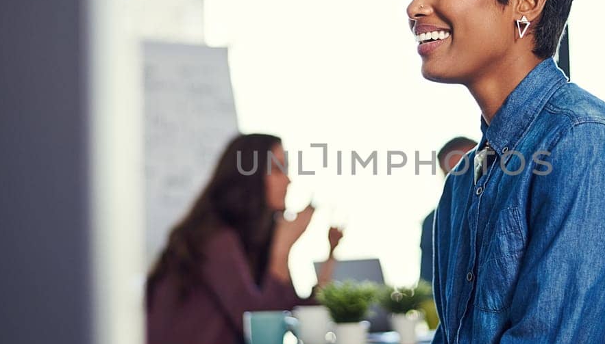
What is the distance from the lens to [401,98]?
147 inches

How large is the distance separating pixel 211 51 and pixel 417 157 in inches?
43.4

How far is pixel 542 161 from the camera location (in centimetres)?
99

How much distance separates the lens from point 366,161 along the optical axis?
377cm

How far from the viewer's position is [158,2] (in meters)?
4.36

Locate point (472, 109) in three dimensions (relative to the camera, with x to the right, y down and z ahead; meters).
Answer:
(0.70, -0.26, 3.63)

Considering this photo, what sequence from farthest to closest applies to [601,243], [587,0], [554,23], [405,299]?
[587,0] > [405,299] > [554,23] > [601,243]

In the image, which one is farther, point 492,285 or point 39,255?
point 492,285

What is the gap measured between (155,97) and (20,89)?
4016 mm

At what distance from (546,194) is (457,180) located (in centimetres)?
33

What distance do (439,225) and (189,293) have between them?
5.51ft

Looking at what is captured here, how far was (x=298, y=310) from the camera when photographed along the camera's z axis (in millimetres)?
2216

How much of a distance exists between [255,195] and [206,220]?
0.26 meters

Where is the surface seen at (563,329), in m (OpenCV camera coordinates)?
(0.27, 0.16, 0.90)

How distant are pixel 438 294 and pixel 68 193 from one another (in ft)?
3.55

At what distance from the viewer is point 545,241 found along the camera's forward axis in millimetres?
941

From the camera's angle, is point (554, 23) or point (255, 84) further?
point (255, 84)

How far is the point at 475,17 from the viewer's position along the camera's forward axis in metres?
1.19

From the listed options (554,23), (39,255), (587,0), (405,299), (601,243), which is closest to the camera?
(39,255)

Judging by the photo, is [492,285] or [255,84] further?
[255,84]

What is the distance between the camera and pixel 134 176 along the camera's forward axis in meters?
0.29

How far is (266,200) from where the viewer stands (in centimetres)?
325

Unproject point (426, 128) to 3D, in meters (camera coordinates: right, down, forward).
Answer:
(0.52, -0.18, 3.69)
